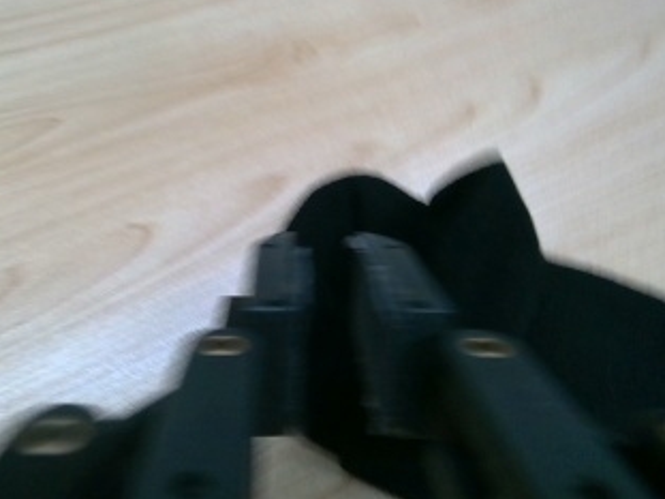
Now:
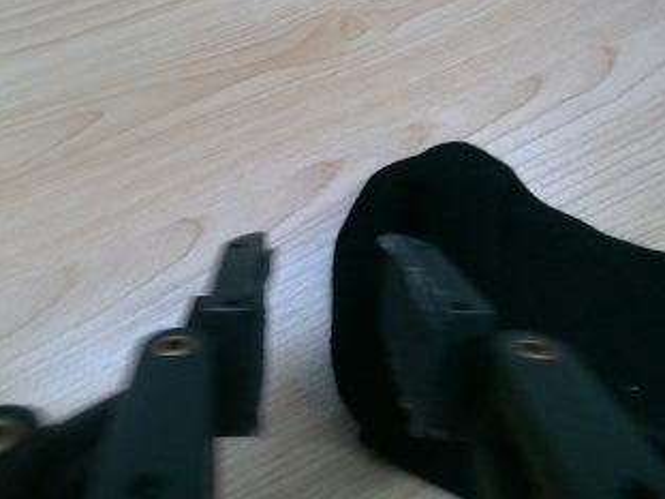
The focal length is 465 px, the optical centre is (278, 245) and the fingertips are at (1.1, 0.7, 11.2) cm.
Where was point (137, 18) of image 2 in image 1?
[101, 34]
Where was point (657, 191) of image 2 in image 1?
[574, 216]
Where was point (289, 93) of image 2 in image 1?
[242, 110]
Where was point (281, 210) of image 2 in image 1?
[227, 220]
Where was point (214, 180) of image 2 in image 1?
[165, 189]
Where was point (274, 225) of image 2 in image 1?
[221, 234]
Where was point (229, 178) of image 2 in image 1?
[180, 188]
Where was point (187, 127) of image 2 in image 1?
[141, 138]
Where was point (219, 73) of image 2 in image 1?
[176, 89]
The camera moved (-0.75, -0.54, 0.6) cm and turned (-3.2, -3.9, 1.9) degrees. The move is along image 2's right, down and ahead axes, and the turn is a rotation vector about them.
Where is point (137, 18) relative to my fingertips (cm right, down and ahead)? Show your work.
Same point in image 1: (101, 34)
Lens distortion: small, but there's too little parallax to triangulate reliably
Depth by eye ≈ 19.7 cm
Right of the camera = (x - centre x) * depth / focal length = (137 - 278) * 19.7 / 465 = -6.0 cm
Down from the camera = (y - centre y) * depth / focal length = (18 - 245) * 19.7 / 465 = -9.6 cm
Offset = (right, down, depth) - fingertips = (-6.0, -9.6, 19.7) - (1.1, 0.7, 11.2) = (-7.1, -10.3, 8.5) cm
Between the fingers? no
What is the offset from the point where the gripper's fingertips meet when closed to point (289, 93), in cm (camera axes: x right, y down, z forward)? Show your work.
Same point in image 1: (242, 110)
Lens distortion: small
Without the rotation = (242, 110) rotated by (3.2, 3.9, -1.9) degrees = (268, 83)
Parallax in x = 268 - 289 = -21 px
Pixels from centre = 268 - 278 = -10 px
Depth = (focal length * move right - pixels from centre * move ahead) / parallax = (465 * (-0.75) - (-10) * 0.6) / (-21) = (-348.75 - (-6)) / (-21) = -342.75 / (-21) = 16.3 cm
Right of the camera = (x - centre x) * depth / focal length = (289 - 278) * 16.3 / 465 = 0.4 cm
Down from the camera = (y - centre y) * depth / focal length = (93 - 245) * 16.3 / 465 = -5.3 cm
Offset = (right, down, depth) - fingertips = (0.4, -5.3, 16.3) - (1.1, 0.7, 11.2) = (-0.7, -6.0, 5.1) cm
Between the fingers? no
